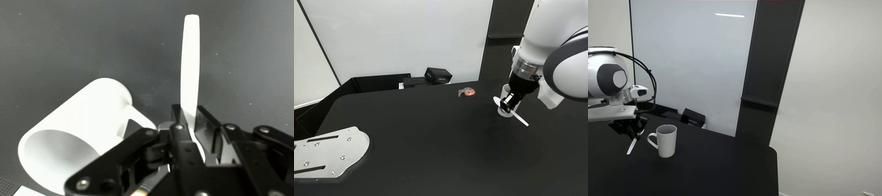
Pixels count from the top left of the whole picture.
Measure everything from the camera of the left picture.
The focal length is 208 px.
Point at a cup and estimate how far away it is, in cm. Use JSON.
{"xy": [92, 111], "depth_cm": 19.7}
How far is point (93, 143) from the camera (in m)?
0.166
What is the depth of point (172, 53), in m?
0.261
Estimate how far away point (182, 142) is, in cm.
10.4
